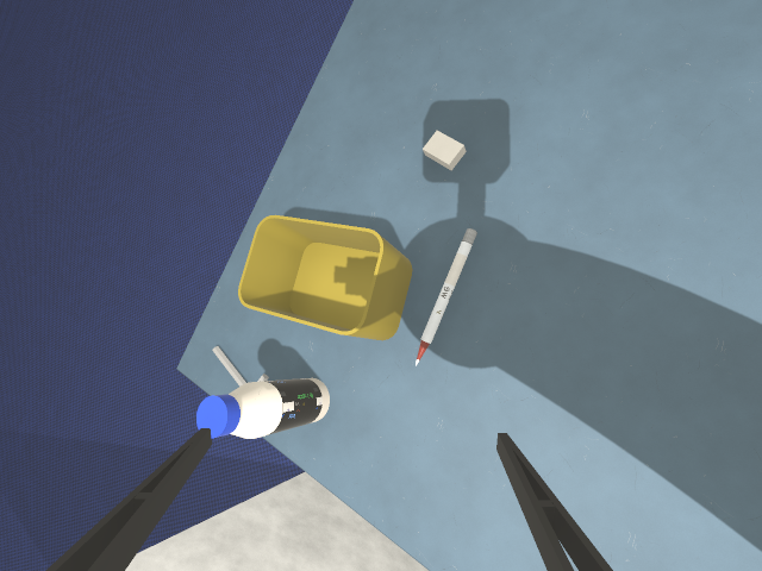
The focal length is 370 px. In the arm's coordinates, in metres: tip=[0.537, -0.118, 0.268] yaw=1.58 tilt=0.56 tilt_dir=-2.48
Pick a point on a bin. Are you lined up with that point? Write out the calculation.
Bin: pixel (326, 276)
Spot straight below the gripper: (468, 388)
Error right in the image ~ -0.152 m
Error up in the image ~ 0.115 m
Image right, in the arm's axes = (cos(yaw), sin(yaw)) = (cos(1.58), sin(1.58)) = (-0.009, 1.000)
Image up, in the arm's axes = (-sin(yaw), cos(yaw)) = (-1.000, -0.009)
Move = error right * image right + error up * image up = -0.152 * (-0.009, 1.000) + 0.115 * (-1.000, -0.009) = (-0.114, -0.153) m
Target = tip + move = (0.537, -0.118) + (-0.114, -0.153) = (0.423, -0.271) m
Length of the move = sqrt((-0.114)**2 + (-0.153)**2) = 0.191 m
Lined up (within 0.02 m)? 0.191 >= 0.02, so no
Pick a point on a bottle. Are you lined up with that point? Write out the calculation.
Bottle: pixel (264, 408)
Spot straight below the gripper: (468, 388)
Error right in the image ~ -0.146 m
Error up in the image ~ -0.015 m
Image right, in the arm's axes = (cos(yaw), sin(yaw)) = (cos(1.58), sin(1.58)) = (-0.009, 1.000)
Image up, in the arm's axes = (-sin(yaw), cos(yaw)) = (-1.000, -0.009)
Move = error right * image right + error up * image up = -0.146 * (-0.009, 1.000) + (-0.015) * (-1.000, -0.009) = (0.016, -0.146) m
Target = tip + move = (0.537, -0.118) + (0.016, -0.146) = (0.553, -0.264) m
Length of the move = sqrt(0.016**2 + (-0.146)**2) = 0.147 m
Lined up (within 0.02 m)? 0.147 >= 0.02, so no
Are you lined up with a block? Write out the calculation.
Block: pixel (444, 150)
Spot straight below the gripper: (468, 388)
Error right in the image ~ -0.014 m
Error up in the image ~ 0.236 m
Image right, in the arm's axes = (cos(yaw), sin(yaw)) = (cos(1.58), sin(1.58)) = (-0.009, 1.000)
Image up, in the arm's axes = (-sin(yaw), cos(yaw)) = (-1.000, -0.009)
Move = error right * image right + error up * image up = -0.014 * (-0.009, 1.000) + 0.236 * (-1.000, -0.009) = (-0.236, -0.016) m
Target = tip + move = (0.537, -0.118) + (-0.236, -0.016) = (0.301, -0.134) m
Length of the move = sqrt((-0.236)**2 + (-0.016)**2) = 0.237 m
Lined up (within 0.02 m)? 0.237 >= 0.02, so no
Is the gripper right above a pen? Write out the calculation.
Pen: pixel (447, 292)
Spot straight below the gripper: (468, 388)
Error right in the image ~ -0.015 m
Error up in the image ~ 0.089 m
Image right, in the arm's axes = (cos(yaw), sin(yaw)) = (cos(1.58), sin(1.58)) = (-0.009, 1.000)
Image up, in the arm's axes = (-sin(yaw), cos(yaw)) = (-1.000, -0.009)
Move = error right * image right + error up * image up = -0.015 * (-0.009, 1.000) + 0.089 * (-1.000, -0.009) = (-0.089, -0.016) m
Target = tip + move = (0.537, -0.118) + (-0.089, -0.016) = (0.448, -0.134) m
Length of the move = sqrt((-0.089)**2 + (-0.016)**2) = 0.090 m
Lined up (within 0.02 m)? 0.090 >= 0.02, so no
